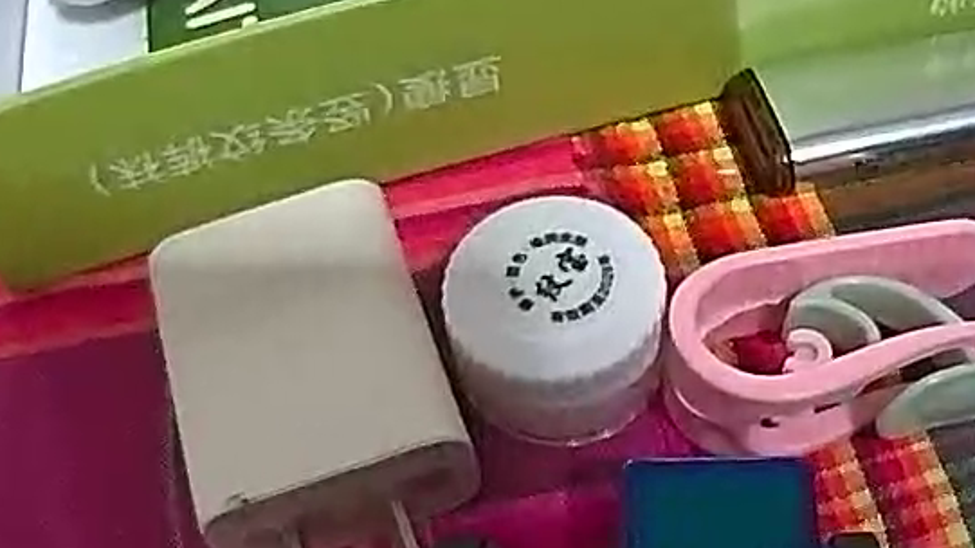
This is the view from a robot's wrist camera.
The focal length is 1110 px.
Along the image's horizontal, which way should someone push the round white bottle cap at <554, 319> to move it toward the matte beige wall plug, right or left? left
Pushing the matte beige wall plug over toward the round white bottle cap at <554, 319>: left or right, camera view? right
